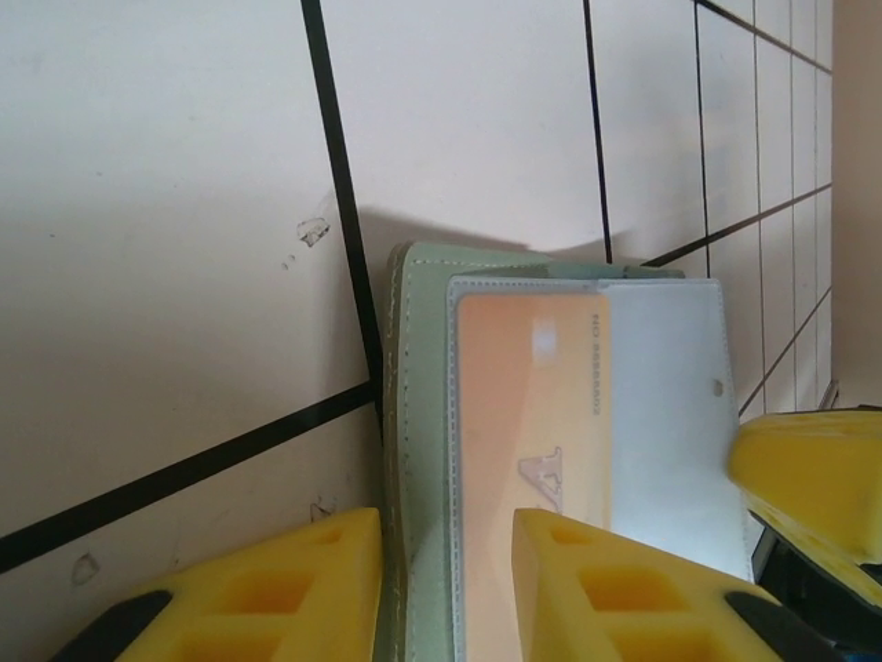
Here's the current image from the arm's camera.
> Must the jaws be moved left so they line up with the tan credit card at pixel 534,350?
No
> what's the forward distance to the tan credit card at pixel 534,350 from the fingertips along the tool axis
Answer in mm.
33 millimeters
